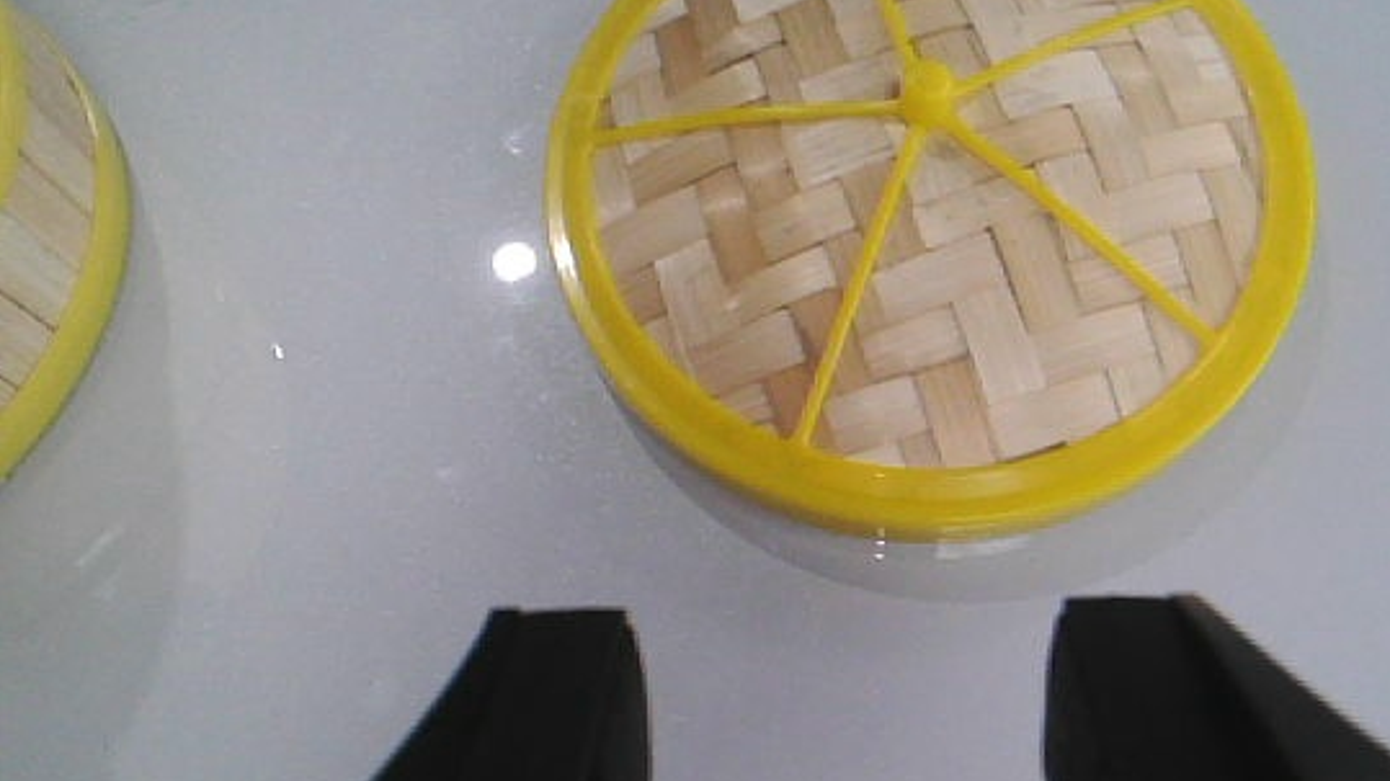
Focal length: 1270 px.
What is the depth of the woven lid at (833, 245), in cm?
37.6
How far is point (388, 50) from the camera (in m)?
0.41
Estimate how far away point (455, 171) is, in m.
0.39
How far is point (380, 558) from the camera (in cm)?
33.9
